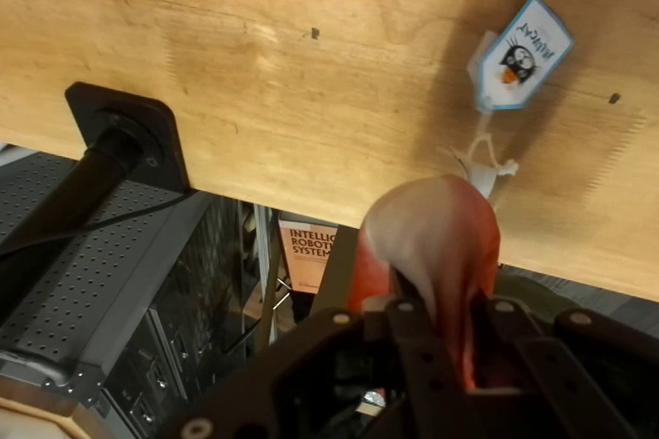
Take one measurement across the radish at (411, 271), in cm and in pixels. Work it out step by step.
True size ~ 5.2 cm
Edges: (355, 261), (492, 287)
Size in pixels = sqrt((492 - 355)**2 + (287 - 261)**2) = 139 px
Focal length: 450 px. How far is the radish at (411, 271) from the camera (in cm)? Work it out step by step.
Distance = focal length * true size / size in pixels = 450 * 5.2 / 139 = 16.8 cm
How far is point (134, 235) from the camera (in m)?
1.068
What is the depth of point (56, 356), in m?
0.843
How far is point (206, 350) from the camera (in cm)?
156.8
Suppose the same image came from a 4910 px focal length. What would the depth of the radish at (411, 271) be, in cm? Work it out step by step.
Distance = focal length * true size / size in pixels = 4910 * 5.2 / 139 = 183.7 cm
